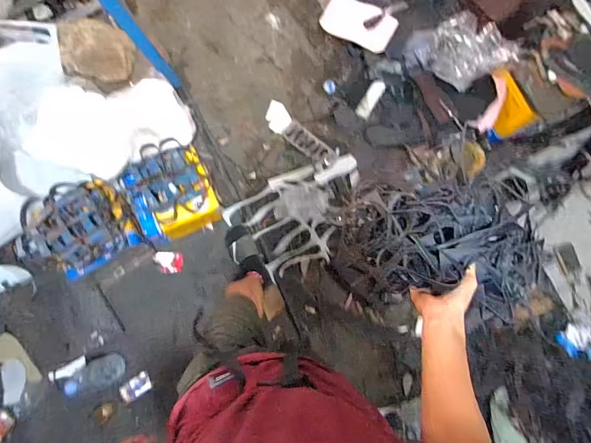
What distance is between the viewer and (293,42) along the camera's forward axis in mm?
1584

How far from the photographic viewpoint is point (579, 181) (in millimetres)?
1532

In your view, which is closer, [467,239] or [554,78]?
[467,239]

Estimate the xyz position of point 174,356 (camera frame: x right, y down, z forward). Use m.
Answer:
(-0.445, 0.497, 1.335)

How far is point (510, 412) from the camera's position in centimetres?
122.6

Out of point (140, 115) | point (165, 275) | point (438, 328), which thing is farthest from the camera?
point (165, 275)

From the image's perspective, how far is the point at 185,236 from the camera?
1.362 meters

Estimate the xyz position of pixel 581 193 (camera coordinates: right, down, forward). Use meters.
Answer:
(1.165, -0.113, 1.519)

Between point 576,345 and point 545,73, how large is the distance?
98.8 cm

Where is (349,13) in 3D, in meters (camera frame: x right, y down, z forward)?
(0.199, -0.773, 1.370)

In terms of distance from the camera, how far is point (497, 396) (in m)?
1.284

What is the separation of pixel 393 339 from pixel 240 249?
687mm

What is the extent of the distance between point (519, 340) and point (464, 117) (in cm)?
86.6

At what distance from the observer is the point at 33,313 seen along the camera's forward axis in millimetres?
1290

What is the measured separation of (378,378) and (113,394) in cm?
95.2

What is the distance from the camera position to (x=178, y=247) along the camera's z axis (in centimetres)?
136.1

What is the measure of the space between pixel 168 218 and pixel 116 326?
0.469 m

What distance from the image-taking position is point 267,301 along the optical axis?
1.406 metres

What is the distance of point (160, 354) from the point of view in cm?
132.4

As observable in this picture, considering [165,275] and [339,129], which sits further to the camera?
[339,129]

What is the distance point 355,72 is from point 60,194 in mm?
1216

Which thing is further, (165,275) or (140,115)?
(165,275)

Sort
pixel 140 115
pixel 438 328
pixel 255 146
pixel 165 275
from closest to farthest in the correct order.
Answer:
pixel 438 328, pixel 140 115, pixel 165 275, pixel 255 146
